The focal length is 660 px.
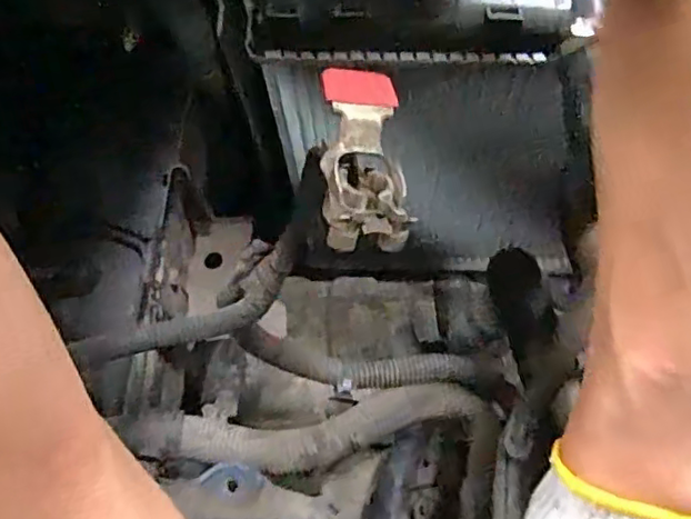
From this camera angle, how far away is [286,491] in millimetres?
387

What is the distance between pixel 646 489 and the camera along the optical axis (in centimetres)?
29.5

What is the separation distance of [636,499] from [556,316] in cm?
17.8

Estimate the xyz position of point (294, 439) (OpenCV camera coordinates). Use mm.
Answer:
(-29, 102, 406)

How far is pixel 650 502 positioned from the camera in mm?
296

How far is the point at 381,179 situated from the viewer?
9.81 inches

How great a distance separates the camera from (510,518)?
1.155 feet

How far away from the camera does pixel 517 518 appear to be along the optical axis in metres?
0.350

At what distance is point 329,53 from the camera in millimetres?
390

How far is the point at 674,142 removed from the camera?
0.762ft

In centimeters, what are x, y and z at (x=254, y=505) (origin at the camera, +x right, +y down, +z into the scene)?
(-4.9, 13.2, 39.0)

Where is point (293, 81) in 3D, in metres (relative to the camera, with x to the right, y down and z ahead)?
(-0.036, -0.126, 0.449)

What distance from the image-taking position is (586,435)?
0.305 m
